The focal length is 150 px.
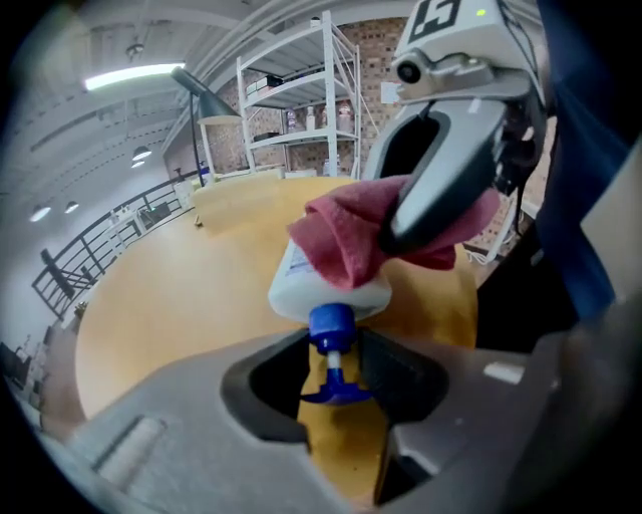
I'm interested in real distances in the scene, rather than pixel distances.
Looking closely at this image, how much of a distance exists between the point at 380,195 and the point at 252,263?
0.614 feet

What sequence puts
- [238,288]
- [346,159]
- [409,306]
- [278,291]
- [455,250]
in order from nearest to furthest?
[278,291]
[409,306]
[238,288]
[455,250]
[346,159]

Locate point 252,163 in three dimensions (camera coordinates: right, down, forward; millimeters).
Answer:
(-774, -948, 1327)

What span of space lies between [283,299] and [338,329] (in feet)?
0.138

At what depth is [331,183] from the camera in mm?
574

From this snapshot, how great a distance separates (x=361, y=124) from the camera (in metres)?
1.166

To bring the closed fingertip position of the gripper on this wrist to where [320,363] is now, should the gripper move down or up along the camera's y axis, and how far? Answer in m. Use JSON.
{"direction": "down", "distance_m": 0.032}

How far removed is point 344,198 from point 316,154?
1.876m

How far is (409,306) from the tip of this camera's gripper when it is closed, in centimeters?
7.6

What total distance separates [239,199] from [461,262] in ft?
1.562

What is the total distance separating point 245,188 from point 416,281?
1.373 feet

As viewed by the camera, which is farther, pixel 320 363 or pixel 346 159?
pixel 346 159

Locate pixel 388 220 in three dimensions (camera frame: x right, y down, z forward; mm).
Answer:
(31, -17, 72)

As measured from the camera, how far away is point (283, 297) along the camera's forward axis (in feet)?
0.325

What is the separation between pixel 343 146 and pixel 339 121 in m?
0.284

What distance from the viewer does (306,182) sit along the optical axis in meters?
0.615

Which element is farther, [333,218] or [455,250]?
[455,250]

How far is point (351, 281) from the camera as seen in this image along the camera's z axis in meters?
0.068

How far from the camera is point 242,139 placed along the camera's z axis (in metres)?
1.858

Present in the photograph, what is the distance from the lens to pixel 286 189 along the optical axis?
0.532m

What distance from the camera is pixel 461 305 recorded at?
124 millimetres

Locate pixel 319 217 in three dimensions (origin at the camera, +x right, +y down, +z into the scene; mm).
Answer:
(-4, -18, 71)

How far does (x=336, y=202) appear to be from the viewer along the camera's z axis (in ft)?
0.218

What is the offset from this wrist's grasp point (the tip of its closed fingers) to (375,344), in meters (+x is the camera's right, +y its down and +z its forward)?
(0.019, -0.004, -0.036)

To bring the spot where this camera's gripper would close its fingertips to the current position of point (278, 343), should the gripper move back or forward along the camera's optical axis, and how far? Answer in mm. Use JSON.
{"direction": "back", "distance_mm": 35}

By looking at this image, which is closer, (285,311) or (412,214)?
(412,214)

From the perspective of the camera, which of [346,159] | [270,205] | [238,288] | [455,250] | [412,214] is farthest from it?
[346,159]
